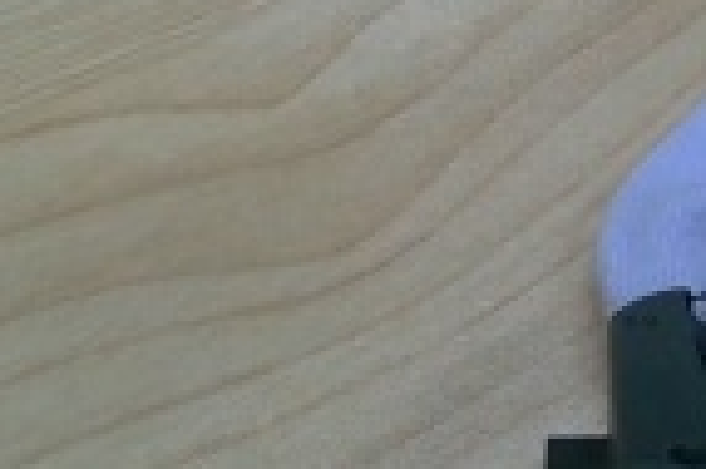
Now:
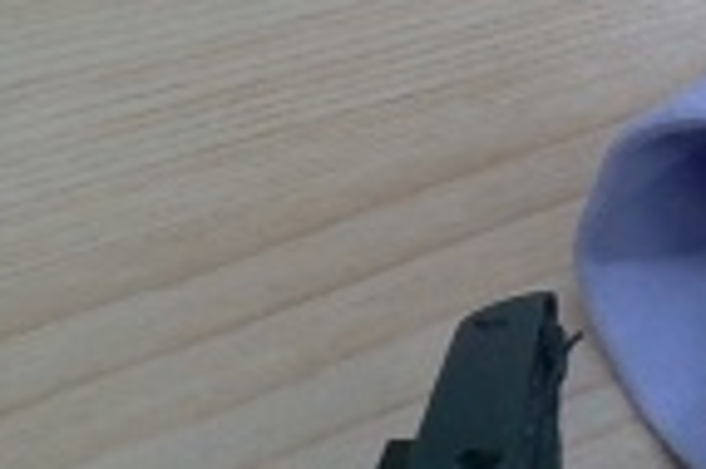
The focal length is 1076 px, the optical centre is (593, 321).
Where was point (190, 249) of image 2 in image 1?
out of view
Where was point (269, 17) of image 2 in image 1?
out of view
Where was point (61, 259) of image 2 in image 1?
out of view
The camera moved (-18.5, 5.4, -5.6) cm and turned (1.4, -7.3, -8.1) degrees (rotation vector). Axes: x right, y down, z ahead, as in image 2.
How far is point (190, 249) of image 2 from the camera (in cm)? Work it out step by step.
Same point in image 1: out of view, so can't triangulate
Depth by eye ≈ 14.5 cm
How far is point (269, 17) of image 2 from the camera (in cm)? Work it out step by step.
Same point in image 1: out of view, so can't triangulate
Depth by eye ≈ 16.8 cm
